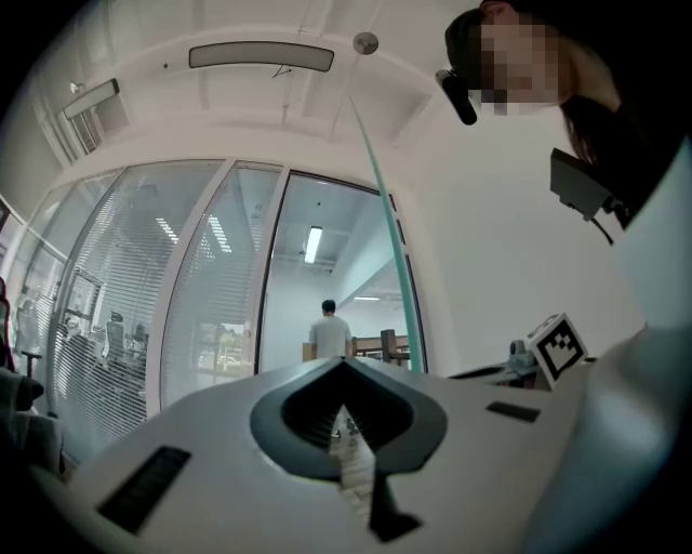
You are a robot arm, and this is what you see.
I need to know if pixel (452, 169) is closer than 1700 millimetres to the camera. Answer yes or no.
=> Yes.
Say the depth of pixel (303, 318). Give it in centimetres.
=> Approximately 413 centimetres.
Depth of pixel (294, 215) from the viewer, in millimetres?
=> Approximately 3211 millimetres.
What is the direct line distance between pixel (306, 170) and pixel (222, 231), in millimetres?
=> Approximately 780 millimetres.
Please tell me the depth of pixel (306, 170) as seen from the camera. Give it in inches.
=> Approximately 44 inches.
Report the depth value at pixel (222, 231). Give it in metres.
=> Approximately 0.73 metres.
